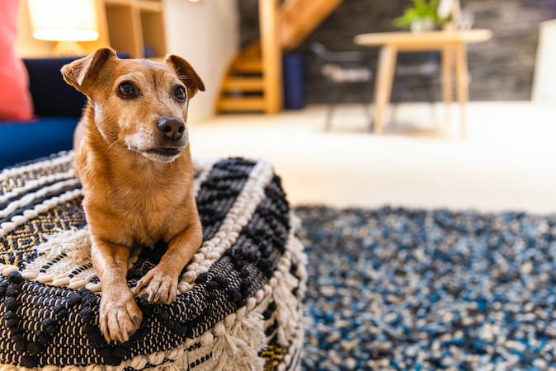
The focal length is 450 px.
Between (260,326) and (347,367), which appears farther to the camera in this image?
(347,367)

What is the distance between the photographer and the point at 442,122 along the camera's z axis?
15.4 ft

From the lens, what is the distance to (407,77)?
5.78 meters

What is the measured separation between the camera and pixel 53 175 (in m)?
1.08

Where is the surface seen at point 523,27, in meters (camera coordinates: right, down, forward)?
(3.26, -2.10, 5.95)

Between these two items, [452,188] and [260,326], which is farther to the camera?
[452,188]

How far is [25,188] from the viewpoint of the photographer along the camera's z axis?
0.98 m

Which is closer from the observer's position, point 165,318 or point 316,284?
point 165,318

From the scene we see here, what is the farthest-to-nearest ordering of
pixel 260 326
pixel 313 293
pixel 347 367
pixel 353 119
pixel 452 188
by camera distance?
pixel 353 119
pixel 452 188
pixel 313 293
pixel 347 367
pixel 260 326

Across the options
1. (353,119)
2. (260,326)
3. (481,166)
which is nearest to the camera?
(260,326)

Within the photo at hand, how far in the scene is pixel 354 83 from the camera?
21.0 feet

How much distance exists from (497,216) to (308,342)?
121 cm

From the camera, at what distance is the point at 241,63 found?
624 cm

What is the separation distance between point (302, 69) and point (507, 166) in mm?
3662

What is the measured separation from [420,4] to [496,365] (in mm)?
3886

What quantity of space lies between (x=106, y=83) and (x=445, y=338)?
113 centimetres

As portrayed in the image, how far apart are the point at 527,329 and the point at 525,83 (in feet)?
19.1

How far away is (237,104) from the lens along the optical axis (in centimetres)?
570

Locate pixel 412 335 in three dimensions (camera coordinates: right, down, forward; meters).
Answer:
(0.39, 0.44, 1.31)

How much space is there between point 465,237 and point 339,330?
816 millimetres

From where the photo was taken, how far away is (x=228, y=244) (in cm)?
88

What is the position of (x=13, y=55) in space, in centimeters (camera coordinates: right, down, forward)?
(-95, -47, 161)

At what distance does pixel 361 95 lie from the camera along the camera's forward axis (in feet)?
21.2
